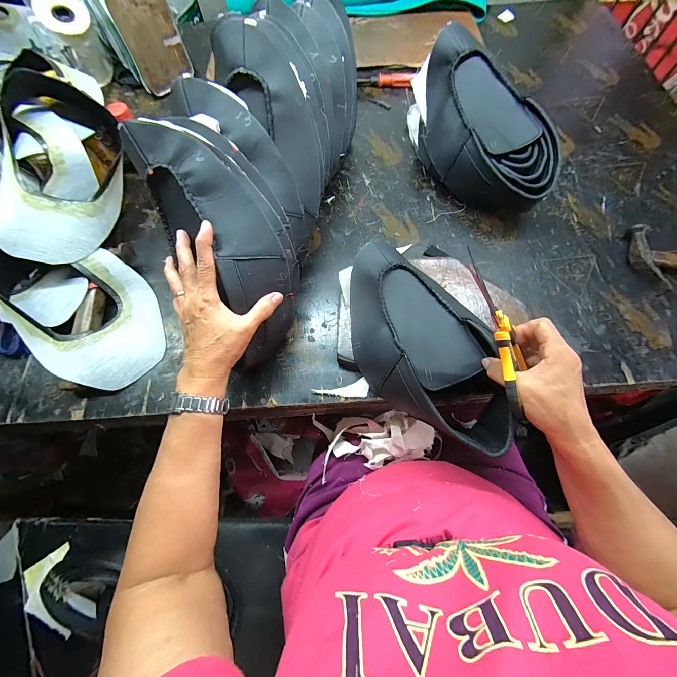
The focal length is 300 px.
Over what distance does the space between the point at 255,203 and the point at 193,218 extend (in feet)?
0.234

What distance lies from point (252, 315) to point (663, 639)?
382 mm

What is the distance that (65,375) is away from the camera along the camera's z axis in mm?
388

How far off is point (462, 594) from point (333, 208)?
532 mm

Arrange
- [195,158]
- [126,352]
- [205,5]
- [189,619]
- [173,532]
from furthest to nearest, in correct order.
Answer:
[205,5] → [126,352] → [195,158] → [173,532] → [189,619]

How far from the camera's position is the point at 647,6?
1.302 m

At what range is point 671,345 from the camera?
41.6 cm

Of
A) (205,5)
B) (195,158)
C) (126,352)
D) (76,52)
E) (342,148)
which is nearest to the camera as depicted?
(195,158)

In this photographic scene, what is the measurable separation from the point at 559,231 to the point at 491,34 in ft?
2.073

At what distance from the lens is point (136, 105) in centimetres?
63.9

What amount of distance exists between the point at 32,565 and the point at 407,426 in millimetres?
708

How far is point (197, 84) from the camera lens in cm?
31.9

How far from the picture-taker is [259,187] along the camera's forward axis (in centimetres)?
33.8

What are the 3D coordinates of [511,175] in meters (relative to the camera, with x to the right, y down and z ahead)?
(0.258, -0.244, 0.442)

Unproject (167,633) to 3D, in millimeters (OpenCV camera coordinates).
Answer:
(-126, 217, 218)

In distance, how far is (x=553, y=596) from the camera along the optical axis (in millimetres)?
192

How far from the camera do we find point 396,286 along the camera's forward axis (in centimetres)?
39.4

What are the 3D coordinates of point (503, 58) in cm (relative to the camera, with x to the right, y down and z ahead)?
(39.1, -66.3, 69.9)

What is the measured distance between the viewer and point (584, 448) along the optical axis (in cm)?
27.7

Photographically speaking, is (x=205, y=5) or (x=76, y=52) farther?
(x=205, y=5)

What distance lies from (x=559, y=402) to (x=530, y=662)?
0.197 metres

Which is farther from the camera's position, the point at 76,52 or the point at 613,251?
the point at 76,52

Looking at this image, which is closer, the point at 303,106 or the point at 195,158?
the point at 195,158
